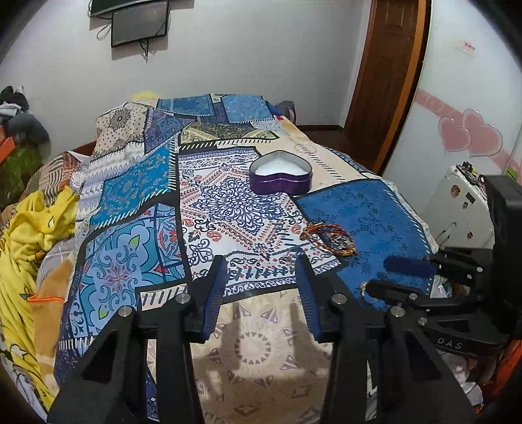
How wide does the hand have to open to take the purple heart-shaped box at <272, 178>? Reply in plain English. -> The breadth of the purple heart-shaped box at <272, 178> is about 3.9 inches.
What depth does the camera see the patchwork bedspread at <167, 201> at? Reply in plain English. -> The camera is separated from the patchwork bedspread at <167, 201> by 10.5 inches.
